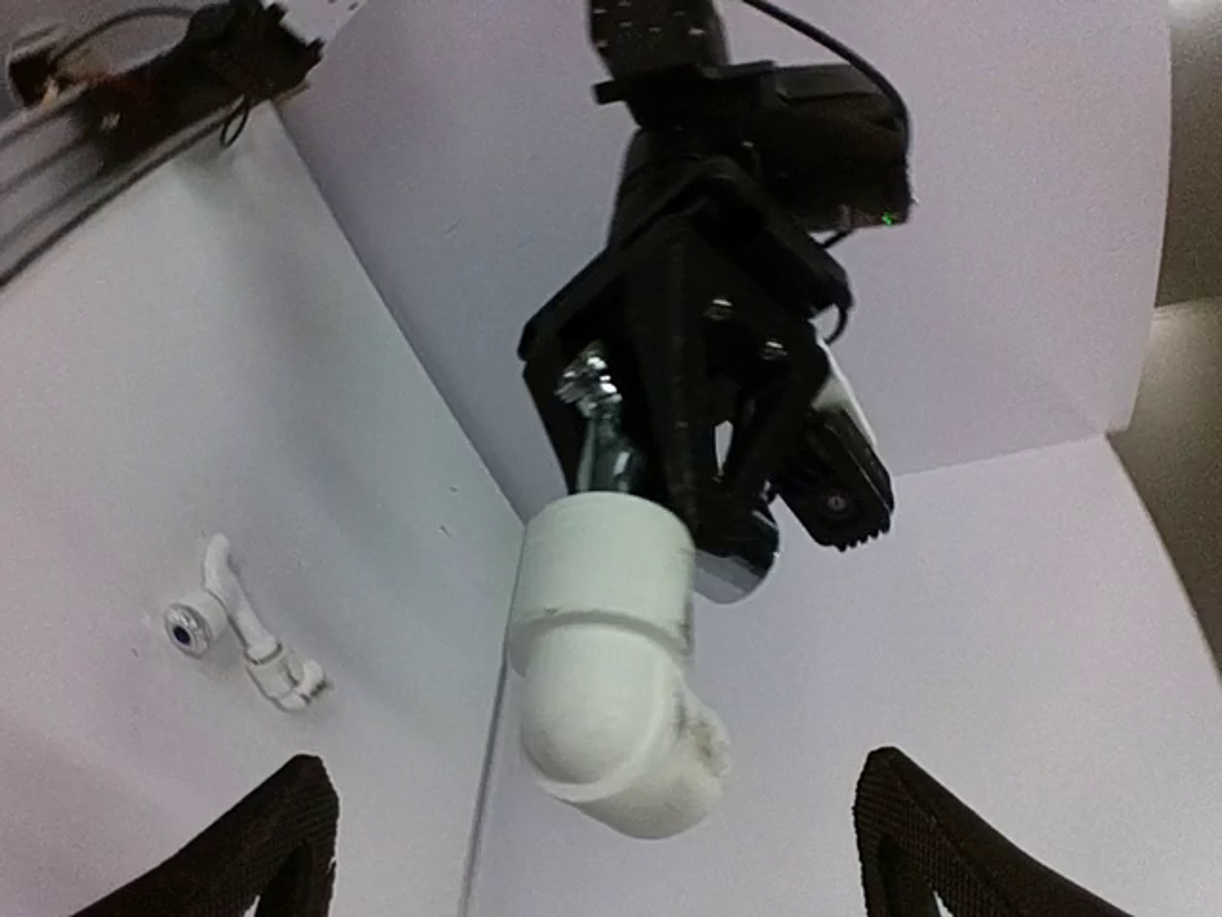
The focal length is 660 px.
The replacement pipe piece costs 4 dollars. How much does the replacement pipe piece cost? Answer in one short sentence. The replacement pipe piece costs 4 dollars.
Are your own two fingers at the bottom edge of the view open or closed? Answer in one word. Open
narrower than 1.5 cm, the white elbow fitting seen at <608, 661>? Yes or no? no
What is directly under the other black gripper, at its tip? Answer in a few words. A white elbow-shaped pipe piece
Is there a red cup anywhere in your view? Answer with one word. No
